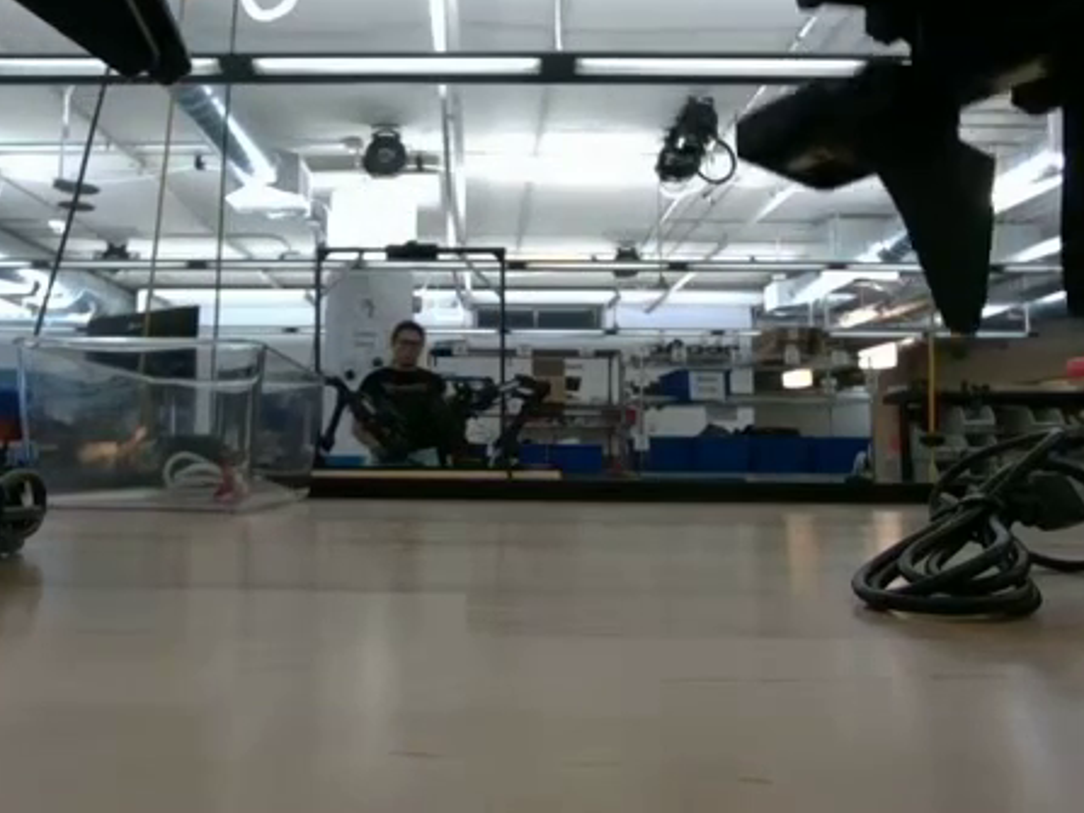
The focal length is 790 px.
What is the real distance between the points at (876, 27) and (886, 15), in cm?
0.4
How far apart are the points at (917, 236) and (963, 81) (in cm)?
5.3
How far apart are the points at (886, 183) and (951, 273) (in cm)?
3.8
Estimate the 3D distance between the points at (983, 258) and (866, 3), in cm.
8.9
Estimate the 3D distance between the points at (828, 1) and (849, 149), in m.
0.05
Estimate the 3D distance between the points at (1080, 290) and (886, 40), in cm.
10.3
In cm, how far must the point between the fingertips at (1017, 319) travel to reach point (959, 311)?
1.6
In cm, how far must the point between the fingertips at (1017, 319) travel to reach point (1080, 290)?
2.0
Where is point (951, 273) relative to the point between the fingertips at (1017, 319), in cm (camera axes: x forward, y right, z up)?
1.3, -1.1, 1.5
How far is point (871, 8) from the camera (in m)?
0.25
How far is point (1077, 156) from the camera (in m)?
0.21
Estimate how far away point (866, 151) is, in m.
0.26
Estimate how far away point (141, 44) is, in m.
0.21
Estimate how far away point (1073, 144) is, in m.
0.21
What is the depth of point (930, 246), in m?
0.25
